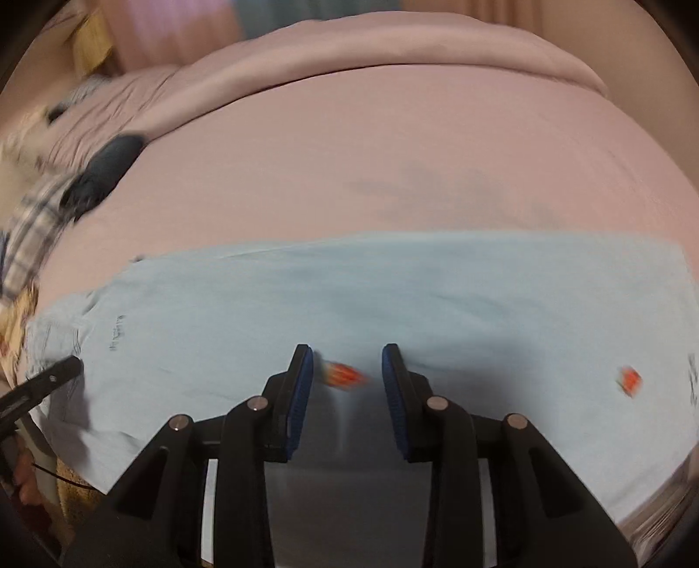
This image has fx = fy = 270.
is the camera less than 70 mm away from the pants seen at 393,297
No
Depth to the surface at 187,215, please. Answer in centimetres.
Looks like 24.0 cm.
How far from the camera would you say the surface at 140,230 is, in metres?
It's about 0.258 m away.
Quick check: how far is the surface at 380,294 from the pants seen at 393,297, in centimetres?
Roughly 0.7 cm in a straight line.
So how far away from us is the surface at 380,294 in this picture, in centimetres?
Around 14.0 cm.
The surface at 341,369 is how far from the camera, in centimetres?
Roughly 11.4 cm.
